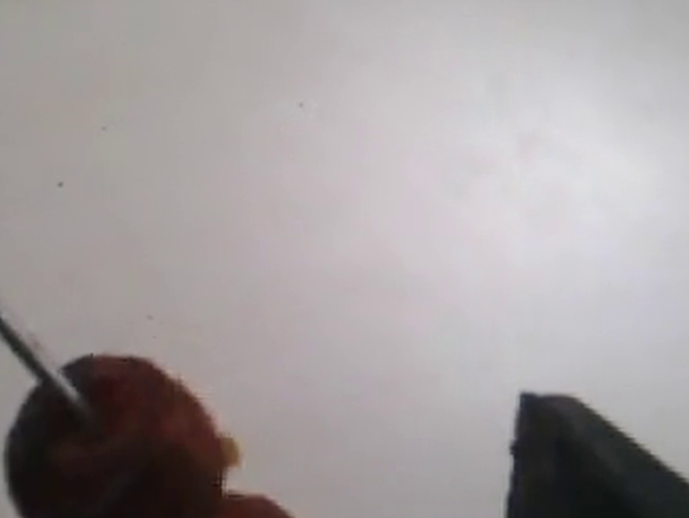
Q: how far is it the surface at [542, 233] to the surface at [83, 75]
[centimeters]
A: 20.6 cm
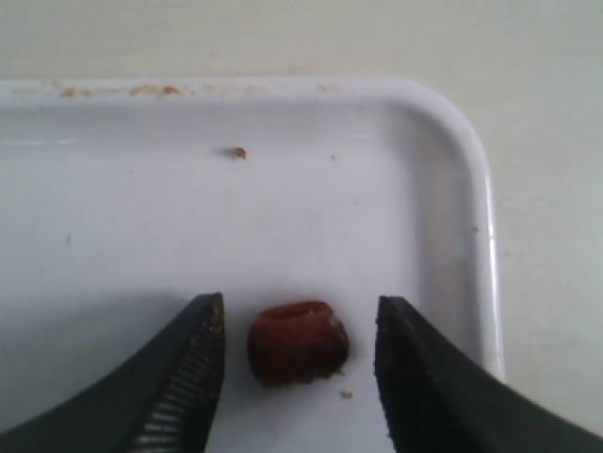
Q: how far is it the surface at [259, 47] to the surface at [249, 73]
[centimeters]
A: 0.8 cm
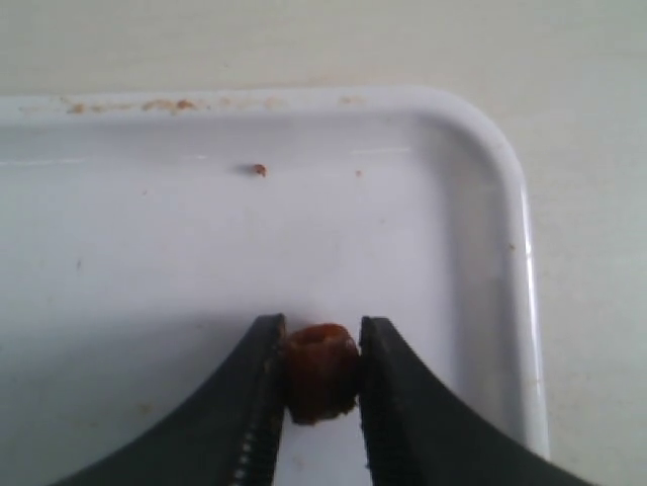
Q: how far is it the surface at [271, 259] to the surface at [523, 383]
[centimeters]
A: 7.3 cm
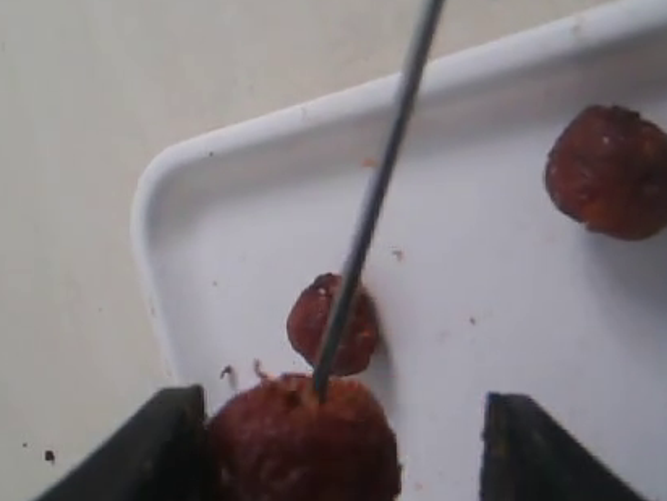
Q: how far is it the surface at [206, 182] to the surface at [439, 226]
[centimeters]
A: 7.5 cm
